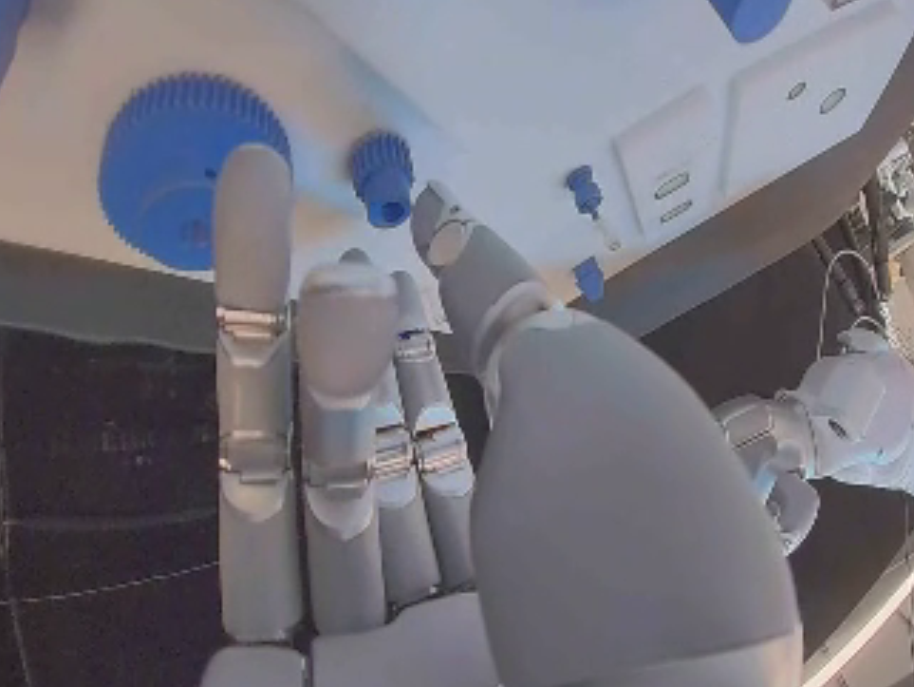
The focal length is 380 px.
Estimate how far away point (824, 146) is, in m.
0.239
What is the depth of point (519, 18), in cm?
9.3
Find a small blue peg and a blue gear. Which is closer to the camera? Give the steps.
Small blue peg: at (382, 166), depth ≈ 11.4 cm
Blue gear: at (195, 166), depth ≈ 7.7 cm
Compare the depths: 7.7 < 11.4
Closer: blue gear
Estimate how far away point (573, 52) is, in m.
0.112
